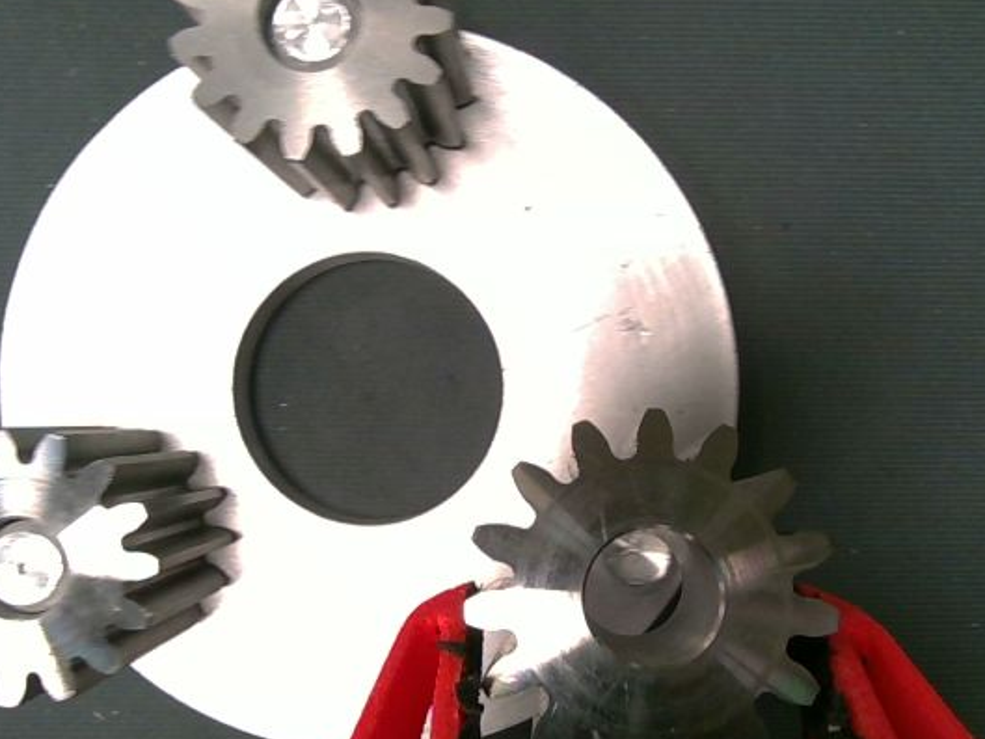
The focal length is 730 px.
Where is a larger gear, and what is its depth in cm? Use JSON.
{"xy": [337, 77], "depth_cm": 10.9}
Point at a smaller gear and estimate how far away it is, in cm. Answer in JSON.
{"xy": [84, 537], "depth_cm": 11.0}
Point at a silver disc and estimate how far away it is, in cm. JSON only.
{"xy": [557, 222], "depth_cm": 13.6}
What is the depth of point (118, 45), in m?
0.142
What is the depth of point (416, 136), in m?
0.117
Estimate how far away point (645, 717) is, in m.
0.076
